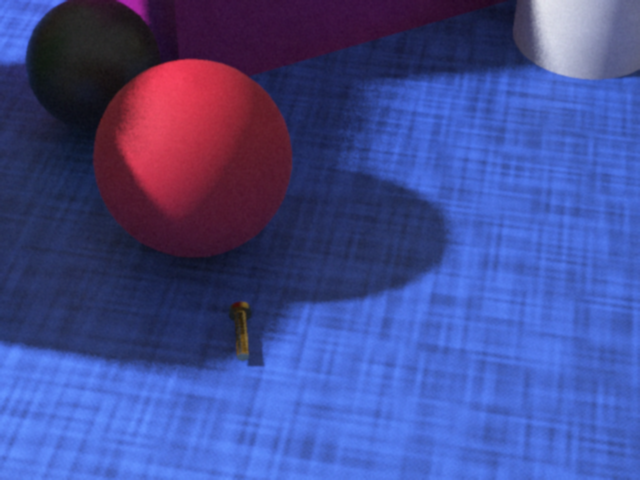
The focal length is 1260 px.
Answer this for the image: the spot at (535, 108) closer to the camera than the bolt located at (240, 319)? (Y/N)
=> N
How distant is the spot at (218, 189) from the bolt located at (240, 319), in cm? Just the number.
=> 4.5
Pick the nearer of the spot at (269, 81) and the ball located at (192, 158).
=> ball located at (192, 158)
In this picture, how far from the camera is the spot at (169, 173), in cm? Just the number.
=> 39.5
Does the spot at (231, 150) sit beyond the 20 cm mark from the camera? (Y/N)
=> Y
